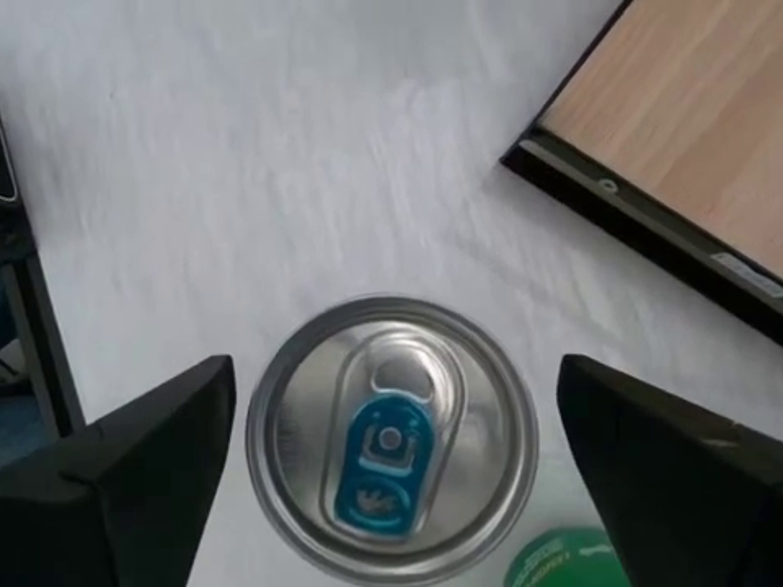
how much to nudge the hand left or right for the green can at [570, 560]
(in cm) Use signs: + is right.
+7
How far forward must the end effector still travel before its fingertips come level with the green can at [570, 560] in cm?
5
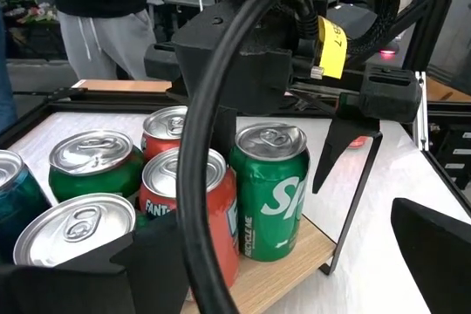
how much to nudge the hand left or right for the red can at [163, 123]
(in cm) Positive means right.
-10
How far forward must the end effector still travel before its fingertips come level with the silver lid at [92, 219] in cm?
3
